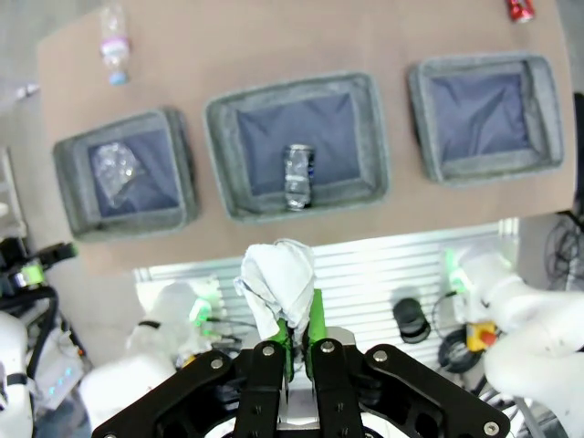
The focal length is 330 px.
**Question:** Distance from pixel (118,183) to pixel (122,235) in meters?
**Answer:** 0.105

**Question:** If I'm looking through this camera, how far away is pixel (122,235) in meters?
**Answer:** 0.596

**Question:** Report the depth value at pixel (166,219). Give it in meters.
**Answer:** 0.651

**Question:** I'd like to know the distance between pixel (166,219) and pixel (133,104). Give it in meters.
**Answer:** 0.247

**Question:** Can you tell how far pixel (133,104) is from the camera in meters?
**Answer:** 0.592

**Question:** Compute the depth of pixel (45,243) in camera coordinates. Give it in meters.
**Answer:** 1.772

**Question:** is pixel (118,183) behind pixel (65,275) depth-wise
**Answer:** No.

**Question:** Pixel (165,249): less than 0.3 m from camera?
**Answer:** No.

